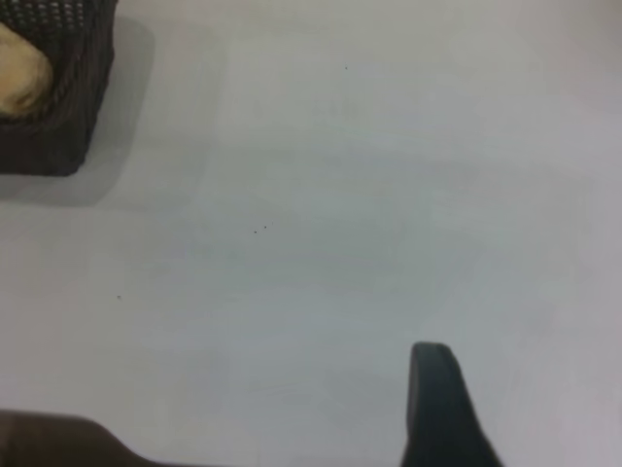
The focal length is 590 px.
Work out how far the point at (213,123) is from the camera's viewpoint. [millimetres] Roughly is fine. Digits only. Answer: 515
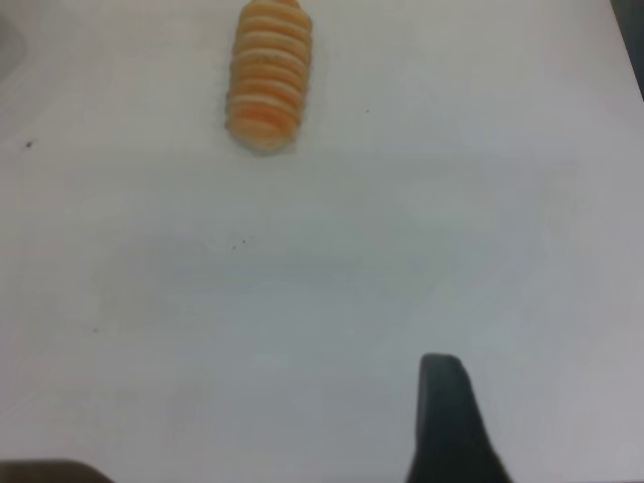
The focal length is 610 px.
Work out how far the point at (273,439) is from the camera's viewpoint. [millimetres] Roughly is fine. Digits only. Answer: 408
